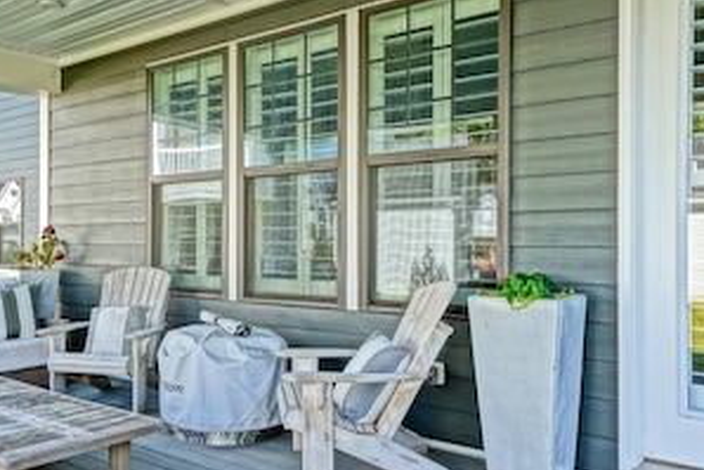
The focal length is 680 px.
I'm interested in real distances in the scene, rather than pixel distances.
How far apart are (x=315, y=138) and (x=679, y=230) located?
6.90ft

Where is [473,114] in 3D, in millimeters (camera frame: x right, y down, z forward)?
(617, -633, 3851)

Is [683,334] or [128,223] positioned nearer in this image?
[683,334]

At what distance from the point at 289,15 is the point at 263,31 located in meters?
0.23

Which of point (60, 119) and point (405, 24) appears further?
point (60, 119)

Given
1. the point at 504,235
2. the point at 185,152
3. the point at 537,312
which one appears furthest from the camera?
the point at 185,152

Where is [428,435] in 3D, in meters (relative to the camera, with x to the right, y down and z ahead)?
(0.41, 1.14, 3.92)

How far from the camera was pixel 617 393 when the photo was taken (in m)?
3.39

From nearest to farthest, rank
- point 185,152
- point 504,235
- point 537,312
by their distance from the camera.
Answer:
1. point 537,312
2. point 504,235
3. point 185,152

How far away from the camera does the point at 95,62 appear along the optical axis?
19.0 ft

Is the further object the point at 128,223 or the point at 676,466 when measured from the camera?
the point at 128,223

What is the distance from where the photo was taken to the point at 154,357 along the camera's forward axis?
484 cm

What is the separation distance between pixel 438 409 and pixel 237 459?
1.15 meters

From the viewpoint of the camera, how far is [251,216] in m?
4.79

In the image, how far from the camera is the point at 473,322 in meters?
3.31

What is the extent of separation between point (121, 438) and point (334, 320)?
1.79 meters

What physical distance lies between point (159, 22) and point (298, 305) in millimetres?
2411

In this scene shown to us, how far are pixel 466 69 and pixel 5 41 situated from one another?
152 inches

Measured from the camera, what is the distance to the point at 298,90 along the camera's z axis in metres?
4.55

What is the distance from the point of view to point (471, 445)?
12.4 ft

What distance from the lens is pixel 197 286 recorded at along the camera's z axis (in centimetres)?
506

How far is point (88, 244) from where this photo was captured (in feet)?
18.9

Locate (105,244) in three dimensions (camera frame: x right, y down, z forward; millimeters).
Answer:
(-2146, 83, 5649)
